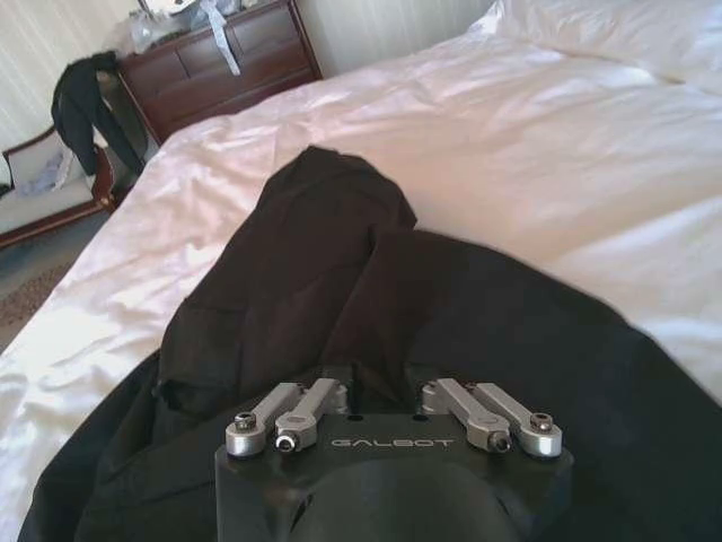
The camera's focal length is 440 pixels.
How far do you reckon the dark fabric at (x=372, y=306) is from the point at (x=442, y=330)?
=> 1.6 inches
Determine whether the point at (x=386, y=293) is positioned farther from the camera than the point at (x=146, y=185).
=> no
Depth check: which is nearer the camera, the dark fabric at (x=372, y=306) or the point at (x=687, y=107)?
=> the dark fabric at (x=372, y=306)
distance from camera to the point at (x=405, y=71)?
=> 47.5 inches
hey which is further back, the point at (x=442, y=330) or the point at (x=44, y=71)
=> the point at (x=44, y=71)
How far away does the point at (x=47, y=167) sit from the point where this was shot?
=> 113.4 inches
